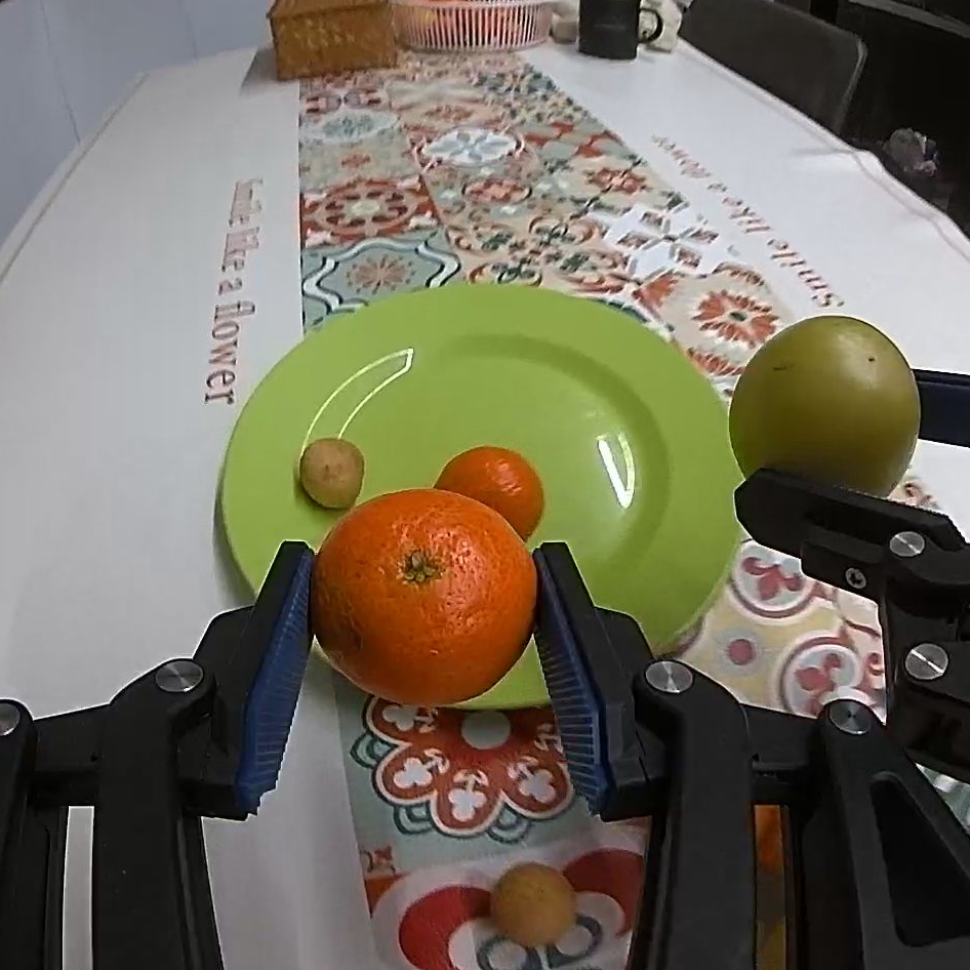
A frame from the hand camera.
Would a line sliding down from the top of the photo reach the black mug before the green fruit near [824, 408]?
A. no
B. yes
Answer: B
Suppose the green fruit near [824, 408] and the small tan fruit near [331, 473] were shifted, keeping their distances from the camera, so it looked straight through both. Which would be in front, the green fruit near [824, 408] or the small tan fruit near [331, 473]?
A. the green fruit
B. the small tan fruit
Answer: A
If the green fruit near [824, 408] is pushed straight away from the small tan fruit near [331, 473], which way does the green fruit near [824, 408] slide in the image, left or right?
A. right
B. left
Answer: A
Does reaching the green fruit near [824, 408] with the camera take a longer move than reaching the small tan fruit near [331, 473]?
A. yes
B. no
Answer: B
